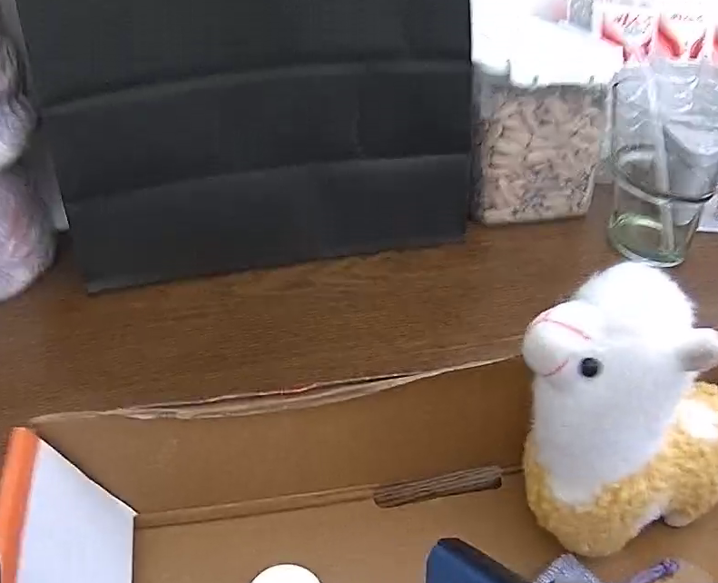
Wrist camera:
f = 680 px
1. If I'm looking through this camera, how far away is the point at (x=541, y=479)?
The point at (x=541, y=479) appears at a camera distance of 248 millimeters.
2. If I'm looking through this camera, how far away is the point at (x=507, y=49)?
The point at (x=507, y=49) appears at a camera distance of 414 millimeters.
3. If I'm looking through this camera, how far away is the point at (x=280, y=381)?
The point at (x=280, y=381) appears at a camera distance of 355 millimeters.
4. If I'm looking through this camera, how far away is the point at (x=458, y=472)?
The point at (x=458, y=472) appears at a camera distance of 296 millimeters.
